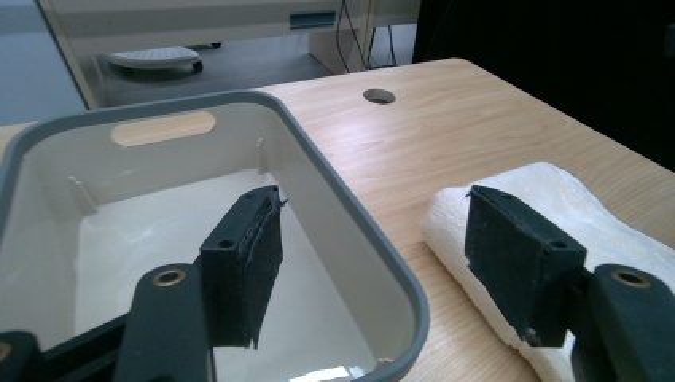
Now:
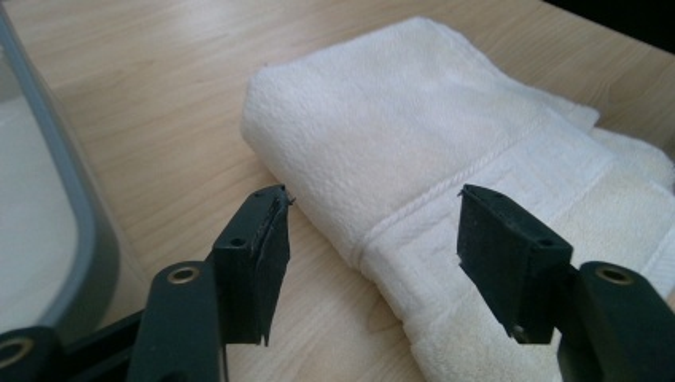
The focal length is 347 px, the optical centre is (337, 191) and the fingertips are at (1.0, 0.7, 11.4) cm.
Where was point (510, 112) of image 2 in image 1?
[625, 250]
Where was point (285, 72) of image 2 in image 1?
[462, 193]
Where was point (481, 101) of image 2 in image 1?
[601, 237]
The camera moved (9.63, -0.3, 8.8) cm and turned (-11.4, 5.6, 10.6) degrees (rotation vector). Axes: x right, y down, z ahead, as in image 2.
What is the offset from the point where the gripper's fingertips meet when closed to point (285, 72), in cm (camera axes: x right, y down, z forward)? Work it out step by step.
In image 1: (462, 193)
Lens distortion: small
With the camera's turn undone = (462, 193) rotated by (11.4, -5.6, -10.6) degrees = (419, 104)
Disparity in x = 419 - 285 = 134 px
Pixels from centre = 419 - 337 = 82 px
Depth = (focal length · move right - pixels from centre · move ahead) / disparity = (347 · 9.63 - 82 · 8.8) / 134 = (3341.61 - 721.6) / 134 = 2620.01 / 134 = 19.6 cm
Right of the camera = (x - centre x) · depth / focal length = (285 - 337) · 19.6 / 347 = -2.9 cm
Down from the camera = (y - centre y) · depth / focal length = (72 - 191) · 19.6 / 347 = -6.7 cm
From the fingertips = (right, down, depth) - fingertips = (-2.9, -6.7, 19.6) - (1.0, 0.7, 11.4) = (-3.9, -7.4, 8.2) cm
Between the fingers? no
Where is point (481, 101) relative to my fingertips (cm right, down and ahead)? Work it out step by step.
In image 1: (601, 237)
Lens distortion: small
With the camera's turn undone = (601, 237) rotated by (11.4, -5.6, -10.6) degrees = (550, 124)
Disparity in x = 550 - 481 = 69 px
Pixels from centre = 550 - 337 = 213 px
Depth = (focal length · move right - pixels from centre · move ahead) / disparity = (347 · 9.63 - 213 · 8.8) / 69 = (3341.61 - 1874.4) / 69 = 1467.21 / 69 = 21.3 cm
Right of the camera = (x - centre x) · depth / focal length = (481 - 337) · 21.3 / 347 = 8.8 cm
Down from the camera = (y - centre y) · depth / focal length = (101 - 191) · 21.3 / 347 = -5.5 cm
From the fingertips = (right, down, depth) - fingertips = (8.8, -5.5, 21.3) - (1.0, 0.7, 11.4) = (7.8, -6.2, 9.9) cm
Between the fingers? no
